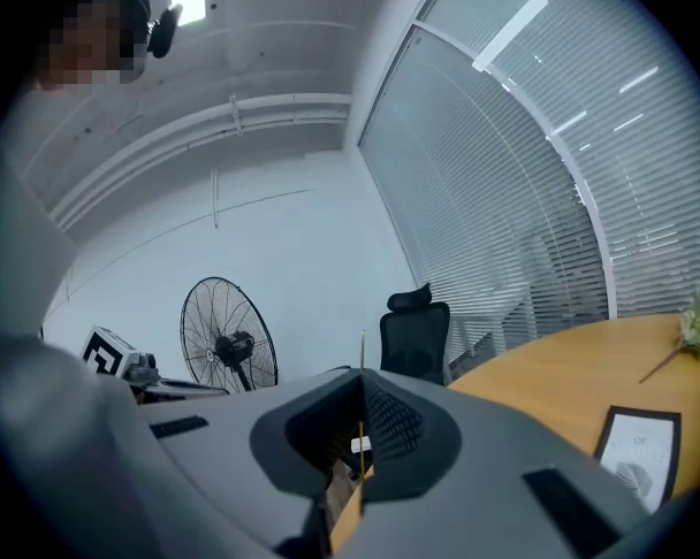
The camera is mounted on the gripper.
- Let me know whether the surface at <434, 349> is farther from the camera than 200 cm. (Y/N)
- N
